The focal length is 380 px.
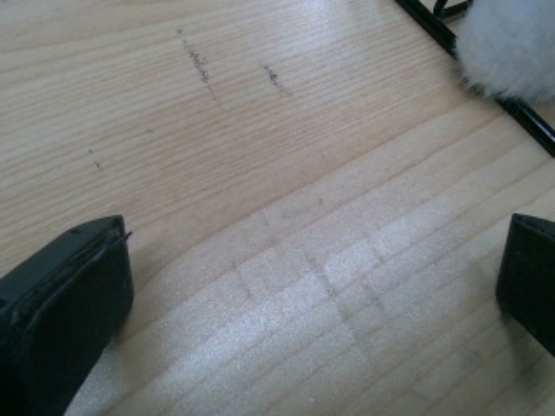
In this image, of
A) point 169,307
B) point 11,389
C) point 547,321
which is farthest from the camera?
point 169,307

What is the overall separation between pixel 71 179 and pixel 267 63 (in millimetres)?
76

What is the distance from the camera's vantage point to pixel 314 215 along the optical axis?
0.108m

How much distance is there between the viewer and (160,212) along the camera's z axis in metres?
0.109

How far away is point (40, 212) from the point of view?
0.109m

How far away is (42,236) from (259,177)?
64 mm

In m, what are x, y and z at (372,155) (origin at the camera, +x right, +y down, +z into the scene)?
(0.029, -0.016, 0.117)

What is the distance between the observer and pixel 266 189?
11.2 centimetres

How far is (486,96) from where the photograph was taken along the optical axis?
12.5cm

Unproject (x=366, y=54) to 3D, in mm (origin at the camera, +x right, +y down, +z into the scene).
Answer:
(32, -55, 136)

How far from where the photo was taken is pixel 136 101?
127mm

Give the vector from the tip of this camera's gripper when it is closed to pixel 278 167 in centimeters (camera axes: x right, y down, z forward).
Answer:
(-0.8, -2.0, 0.2)

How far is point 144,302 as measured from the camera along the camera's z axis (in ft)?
0.320

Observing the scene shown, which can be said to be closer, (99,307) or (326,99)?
(99,307)

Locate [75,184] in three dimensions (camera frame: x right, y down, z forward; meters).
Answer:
(-0.061, -0.007, 0.113)

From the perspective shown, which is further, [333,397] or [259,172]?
[259,172]

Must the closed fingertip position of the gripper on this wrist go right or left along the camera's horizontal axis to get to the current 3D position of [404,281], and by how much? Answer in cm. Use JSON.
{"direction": "right", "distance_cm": 2.5}

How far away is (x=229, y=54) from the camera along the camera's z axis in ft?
0.446

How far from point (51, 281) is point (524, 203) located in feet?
0.391

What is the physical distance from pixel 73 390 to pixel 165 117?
0.085m

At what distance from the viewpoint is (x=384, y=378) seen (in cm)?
8.9

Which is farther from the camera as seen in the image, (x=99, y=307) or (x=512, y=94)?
(x=512, y=94)

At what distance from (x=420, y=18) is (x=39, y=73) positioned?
141 millimetres

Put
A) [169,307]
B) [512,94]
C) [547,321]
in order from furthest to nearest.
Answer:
[512,94] > [169,307] > [547,321]

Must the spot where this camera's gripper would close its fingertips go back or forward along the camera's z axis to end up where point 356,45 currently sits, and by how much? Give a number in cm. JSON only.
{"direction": "forward", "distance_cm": 2.4}

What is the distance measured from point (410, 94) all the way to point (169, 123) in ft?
0.266

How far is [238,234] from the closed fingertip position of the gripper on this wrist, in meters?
0.021
